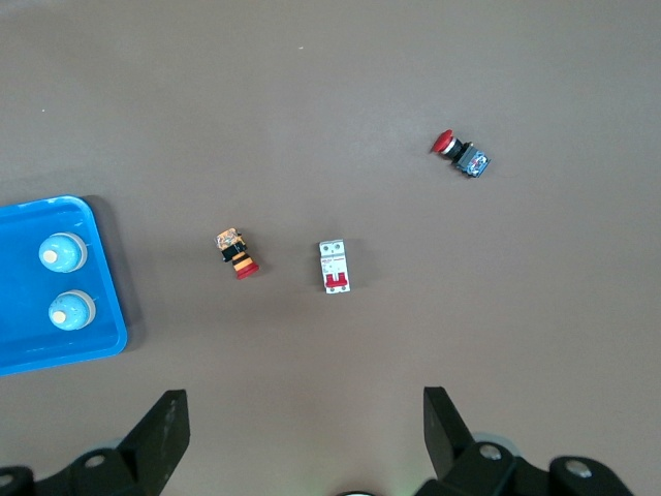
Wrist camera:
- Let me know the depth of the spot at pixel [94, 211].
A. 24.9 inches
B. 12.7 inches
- A
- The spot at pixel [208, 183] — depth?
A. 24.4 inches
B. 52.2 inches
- A
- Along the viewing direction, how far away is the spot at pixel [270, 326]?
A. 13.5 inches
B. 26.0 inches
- B
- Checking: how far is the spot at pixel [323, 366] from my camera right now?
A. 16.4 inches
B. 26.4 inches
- B
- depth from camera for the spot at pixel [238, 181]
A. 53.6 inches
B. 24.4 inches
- B
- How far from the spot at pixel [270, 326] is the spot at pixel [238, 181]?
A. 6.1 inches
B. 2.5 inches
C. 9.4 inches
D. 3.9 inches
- C
